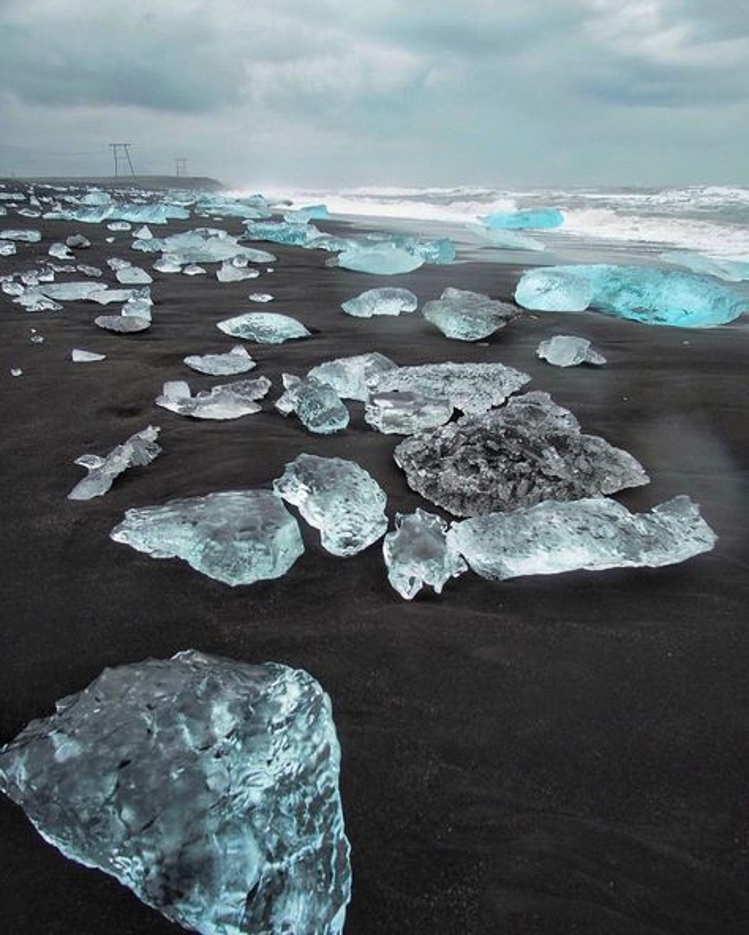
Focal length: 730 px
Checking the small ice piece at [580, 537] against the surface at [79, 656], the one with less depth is the surface at [79, 656].
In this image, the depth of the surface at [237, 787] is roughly 1.3 metres.
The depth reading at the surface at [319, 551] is 2.1 metres.
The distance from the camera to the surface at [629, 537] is 2.0 metres.
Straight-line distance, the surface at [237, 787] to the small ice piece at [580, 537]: 1.1 metres.
